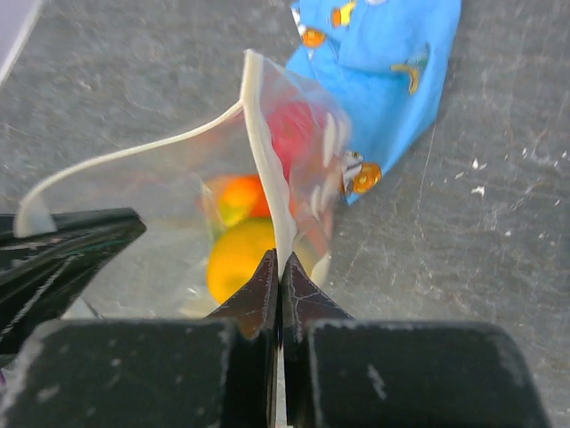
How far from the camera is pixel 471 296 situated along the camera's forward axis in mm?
320

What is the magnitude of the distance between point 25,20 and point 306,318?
0.62 meters

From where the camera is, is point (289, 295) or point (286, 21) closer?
point (289, 295)

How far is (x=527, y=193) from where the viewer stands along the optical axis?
0.31 m

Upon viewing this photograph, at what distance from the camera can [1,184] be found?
0.48 metres

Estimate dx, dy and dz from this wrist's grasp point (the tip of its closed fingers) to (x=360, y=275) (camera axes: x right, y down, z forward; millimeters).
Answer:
(77, 43, 197)

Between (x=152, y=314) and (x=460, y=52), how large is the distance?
1.411ft

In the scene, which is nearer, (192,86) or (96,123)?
(192,86)

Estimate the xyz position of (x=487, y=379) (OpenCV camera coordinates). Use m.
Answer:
(0.018, 0.015, 0.031)

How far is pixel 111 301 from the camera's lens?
42.0 centimetres

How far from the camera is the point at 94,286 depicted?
0.43m

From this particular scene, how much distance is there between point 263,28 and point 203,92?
0.10 metres

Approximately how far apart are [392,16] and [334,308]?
31.3cm

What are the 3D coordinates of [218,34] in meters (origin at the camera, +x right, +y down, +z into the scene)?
(-0.077, -0.210, 0.402)

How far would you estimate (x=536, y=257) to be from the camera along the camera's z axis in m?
0.31

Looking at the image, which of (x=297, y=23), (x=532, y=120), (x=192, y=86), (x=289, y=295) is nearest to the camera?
(x=289, y=295)

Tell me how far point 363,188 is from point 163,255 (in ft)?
0.79

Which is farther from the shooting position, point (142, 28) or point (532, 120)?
point (142, 28)

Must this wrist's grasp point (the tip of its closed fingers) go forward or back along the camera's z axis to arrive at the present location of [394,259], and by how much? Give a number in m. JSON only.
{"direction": "forward", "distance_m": 0.190}

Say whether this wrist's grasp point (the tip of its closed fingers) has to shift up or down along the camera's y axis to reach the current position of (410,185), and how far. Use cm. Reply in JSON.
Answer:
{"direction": "up", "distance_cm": 4.6}

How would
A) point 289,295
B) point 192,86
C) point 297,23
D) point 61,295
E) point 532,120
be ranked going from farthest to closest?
point 192,86, point 297,23, point 532,120, point 61,295, point 289,295

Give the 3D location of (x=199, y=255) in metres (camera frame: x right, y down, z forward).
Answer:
(-0.097, 0.045, 0.392)

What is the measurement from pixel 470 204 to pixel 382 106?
0.13m

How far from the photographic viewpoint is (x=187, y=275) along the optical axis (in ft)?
1.30

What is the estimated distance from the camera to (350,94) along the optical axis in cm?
35.4

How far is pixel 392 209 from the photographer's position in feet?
1.12

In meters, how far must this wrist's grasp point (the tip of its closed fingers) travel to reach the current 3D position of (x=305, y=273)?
0.04
